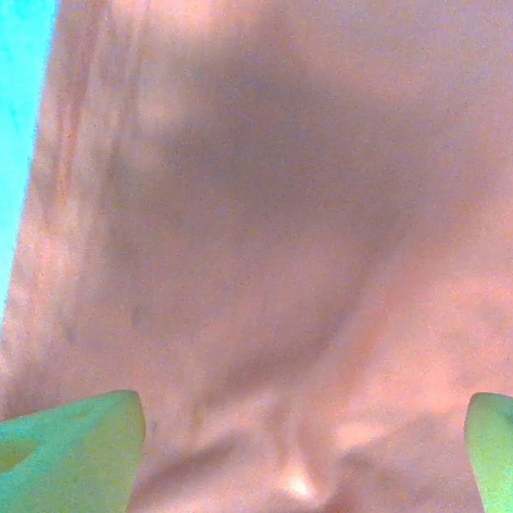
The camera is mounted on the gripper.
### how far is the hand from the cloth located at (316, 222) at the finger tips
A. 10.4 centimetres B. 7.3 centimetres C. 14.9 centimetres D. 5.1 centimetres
A. 10.4 centimetres

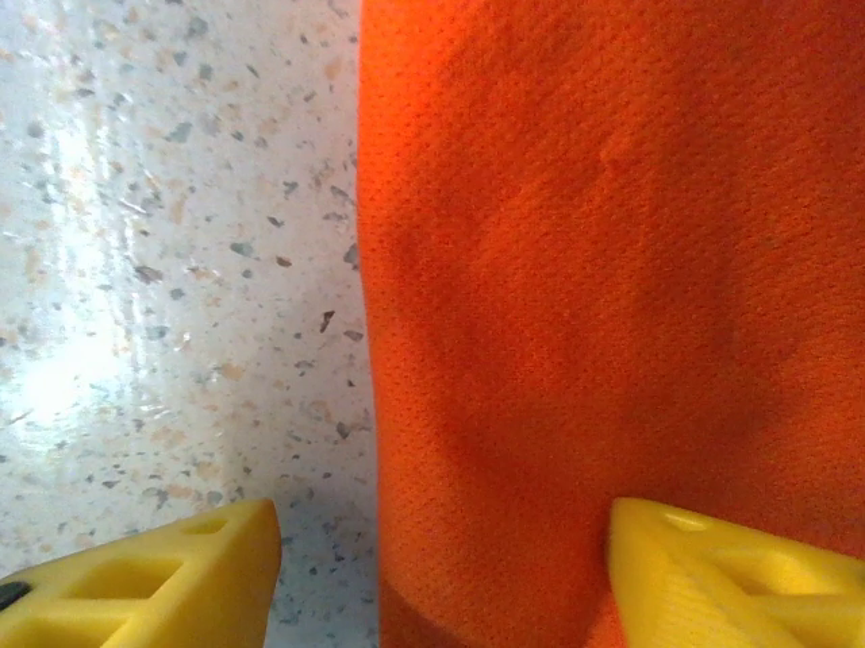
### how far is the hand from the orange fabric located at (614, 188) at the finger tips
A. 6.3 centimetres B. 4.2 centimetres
A. 6.3 centimetres

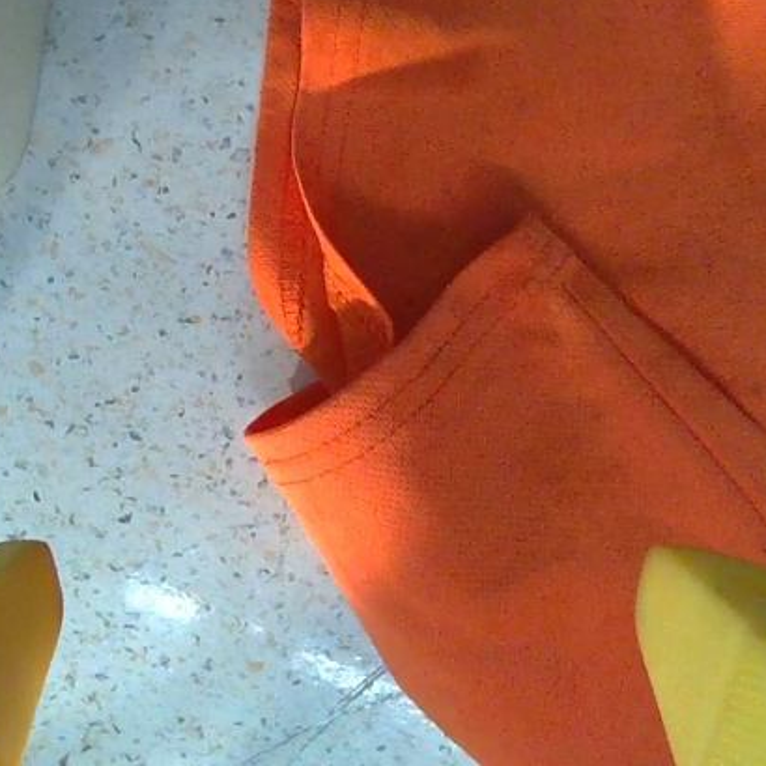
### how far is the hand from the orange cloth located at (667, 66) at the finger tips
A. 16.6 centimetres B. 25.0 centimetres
A. 16.6 centimetres

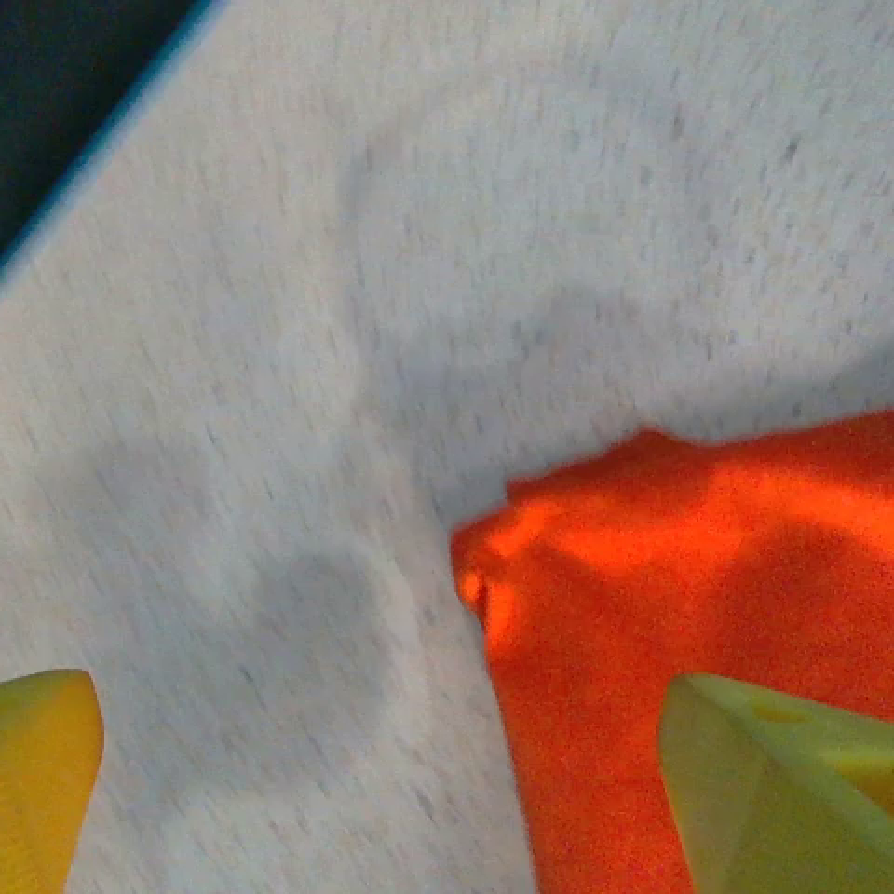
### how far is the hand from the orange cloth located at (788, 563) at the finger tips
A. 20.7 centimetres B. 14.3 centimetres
B. 14.3 centimetres

